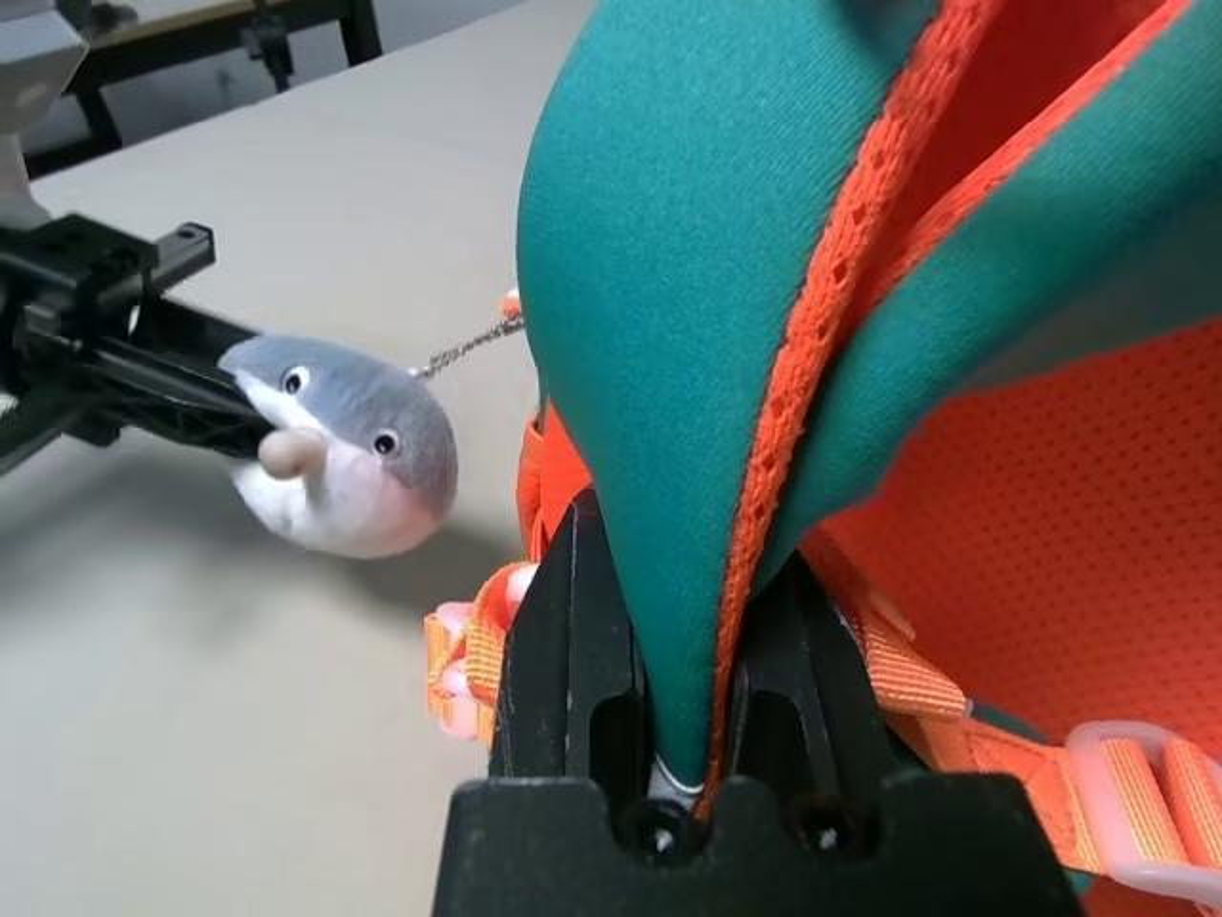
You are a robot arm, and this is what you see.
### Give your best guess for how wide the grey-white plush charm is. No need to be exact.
I'd put it at 6 centimeters.

